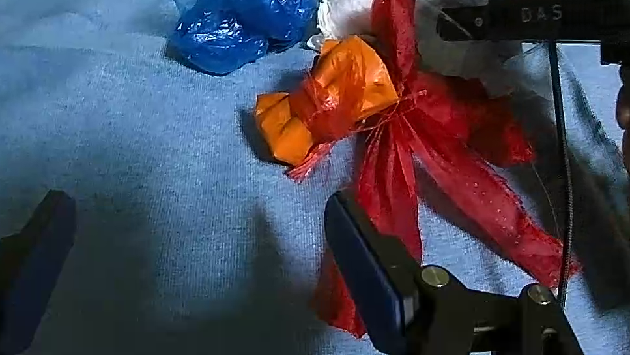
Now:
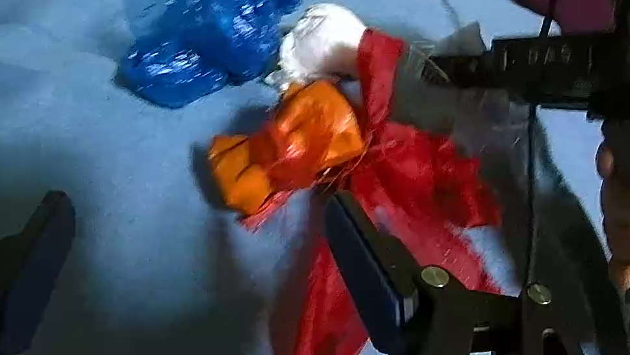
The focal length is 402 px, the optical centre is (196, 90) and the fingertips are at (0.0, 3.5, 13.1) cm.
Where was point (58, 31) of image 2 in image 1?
[108, 16]
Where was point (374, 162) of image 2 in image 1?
[407, 110]
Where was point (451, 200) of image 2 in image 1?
[486, 140]
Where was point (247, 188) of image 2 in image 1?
[290, 141]
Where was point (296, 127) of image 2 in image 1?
[331, 81]
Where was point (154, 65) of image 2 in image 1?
[199, 34]
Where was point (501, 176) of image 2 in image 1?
[533, 114]
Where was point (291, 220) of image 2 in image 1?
[335, 168]
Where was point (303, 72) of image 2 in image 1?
[340, 33]
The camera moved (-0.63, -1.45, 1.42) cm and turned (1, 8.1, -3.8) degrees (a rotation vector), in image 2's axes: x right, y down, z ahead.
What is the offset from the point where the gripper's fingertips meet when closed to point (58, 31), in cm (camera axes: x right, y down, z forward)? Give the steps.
Match in image 1: (108, 16)
Lens distortion: small
Without the rotation = (108, 16) rotated by (-1, -8.1, 3.8) degrees = (52, 13)
Shift in y = 13 - 31 = -18 px
Pixels from centre = 13 - 90 = -77 px
Depth = (focal length * move down - pixels from centre * move ahead) / shift = (402 * (-1.45) - (-77) * 1.42) / (-18) = (-582.9 - (-109.34)) / (-18) = -473.56 / (-18) = 26.3 cm
Right of the camera: about -9.6 cm
Down from the camera: about -4.1 cm
Offset = (right, down, depth) - fingertips = (-9.6, -4.1, 26.3) - (0.0, 3.5, 13.1) = (-9.6, -7.6, 13.2) cm
Is that point where the fingertips would close? no
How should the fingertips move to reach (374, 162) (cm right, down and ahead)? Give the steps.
Match in image 1: (407, 110)
Lens distortion: too large to triangulate
Depth: about 17.0 cm
Right of the camera: about 8.2 cm
Down from the camera: about 3.3 cm
Offset = (right, down, depth) - fingertips = (8.2, 3.3, 17.0) - (0.0, 3.5, 13.1) = (8.2, -0.2, 3.9) cm
Is that point where the fingertips would close? no
